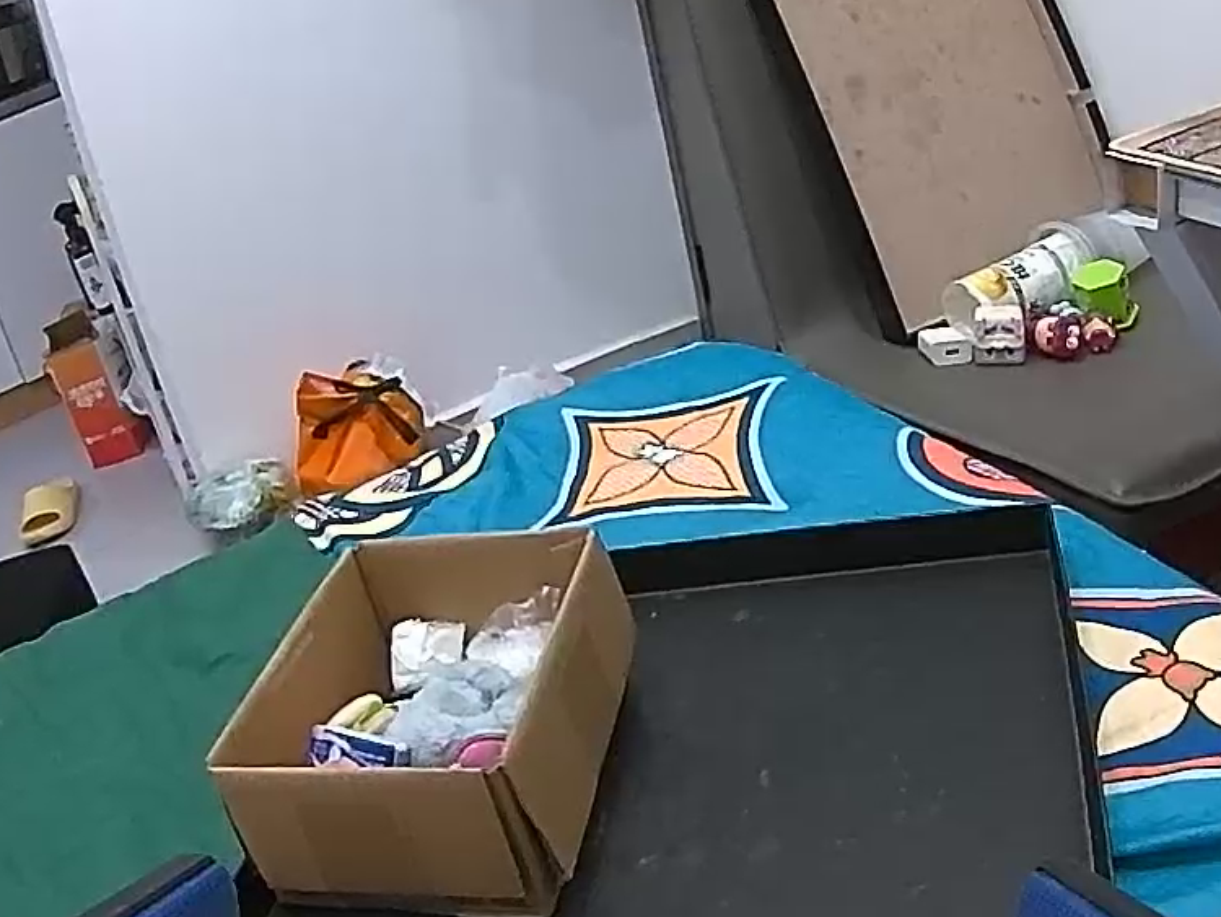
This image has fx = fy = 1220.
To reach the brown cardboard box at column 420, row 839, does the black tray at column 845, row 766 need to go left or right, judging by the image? left
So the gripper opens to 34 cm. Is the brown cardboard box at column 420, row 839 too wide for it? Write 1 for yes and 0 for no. 0
